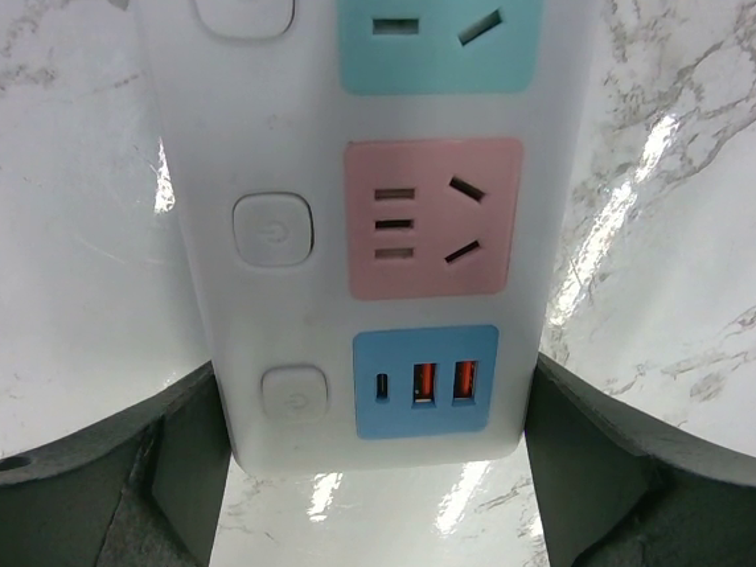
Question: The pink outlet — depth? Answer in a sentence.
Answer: The distance from the camera to the pink outlet is 9.8 cm.

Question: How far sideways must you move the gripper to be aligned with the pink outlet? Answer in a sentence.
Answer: The TCP must translate sideways to align with the pink outlet, by 1.0 cm right.

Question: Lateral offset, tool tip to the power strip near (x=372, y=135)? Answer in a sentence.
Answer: Relative to the jaws, the side-to-side position of the power strip is 0.1 cm left.

